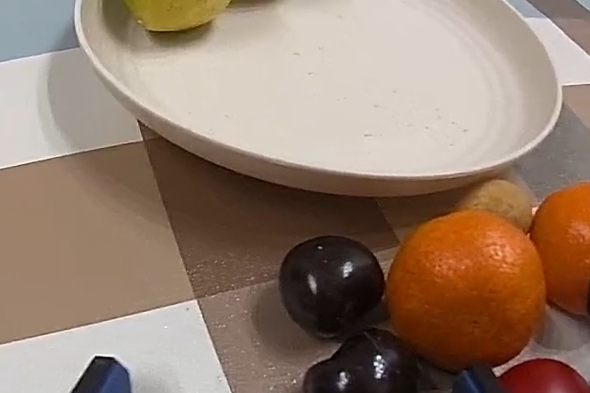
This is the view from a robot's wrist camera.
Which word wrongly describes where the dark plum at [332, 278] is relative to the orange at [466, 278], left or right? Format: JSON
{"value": "right"}

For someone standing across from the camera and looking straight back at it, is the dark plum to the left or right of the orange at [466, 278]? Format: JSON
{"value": "right"}

